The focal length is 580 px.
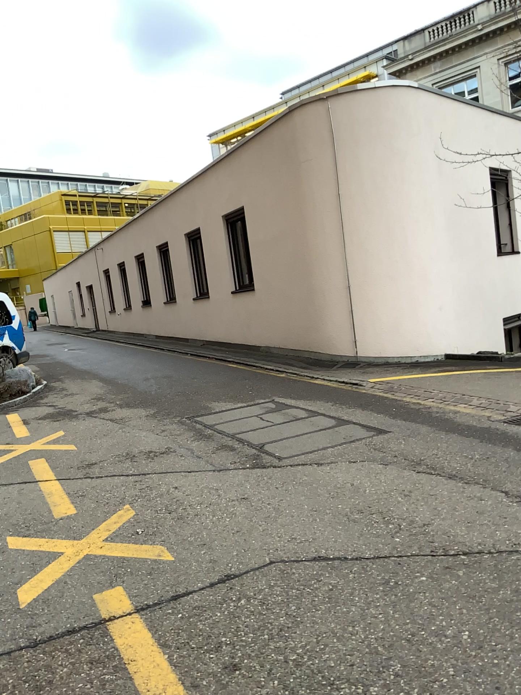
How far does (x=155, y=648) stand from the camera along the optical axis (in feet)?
7.72

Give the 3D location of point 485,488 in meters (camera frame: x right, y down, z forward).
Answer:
(1.45, 0.95, 3.69)

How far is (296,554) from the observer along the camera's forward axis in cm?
307

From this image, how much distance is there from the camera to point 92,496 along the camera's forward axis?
4184 mm

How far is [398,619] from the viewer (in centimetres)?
242

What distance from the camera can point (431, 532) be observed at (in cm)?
318

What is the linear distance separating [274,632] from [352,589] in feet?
1.52

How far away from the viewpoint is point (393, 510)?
11.5 ft

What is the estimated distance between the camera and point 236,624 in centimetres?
248

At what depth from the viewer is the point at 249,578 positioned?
285cm

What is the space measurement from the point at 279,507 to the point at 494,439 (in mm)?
1997

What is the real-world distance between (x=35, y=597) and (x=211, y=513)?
120cm

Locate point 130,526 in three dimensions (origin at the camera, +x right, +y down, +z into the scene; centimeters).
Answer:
(-80, 115, 356)

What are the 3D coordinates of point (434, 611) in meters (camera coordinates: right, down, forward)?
(0.74, 1.15, 2.45)

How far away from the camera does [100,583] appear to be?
296 cm
